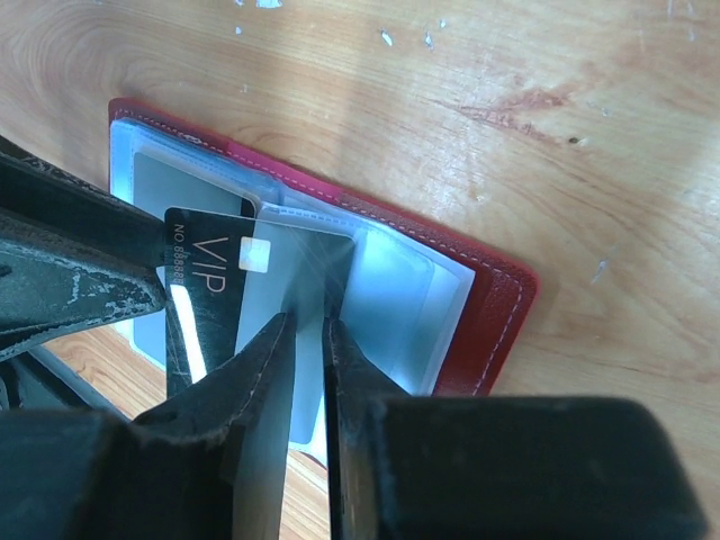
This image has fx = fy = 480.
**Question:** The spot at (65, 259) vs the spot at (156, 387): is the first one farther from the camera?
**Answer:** no

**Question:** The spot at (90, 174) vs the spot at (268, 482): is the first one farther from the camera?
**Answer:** yes

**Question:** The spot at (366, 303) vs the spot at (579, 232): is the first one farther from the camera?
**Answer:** yes

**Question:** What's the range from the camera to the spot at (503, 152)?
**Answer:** 11.3 centimetres

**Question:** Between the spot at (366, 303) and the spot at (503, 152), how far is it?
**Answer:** 5.5 centimetres

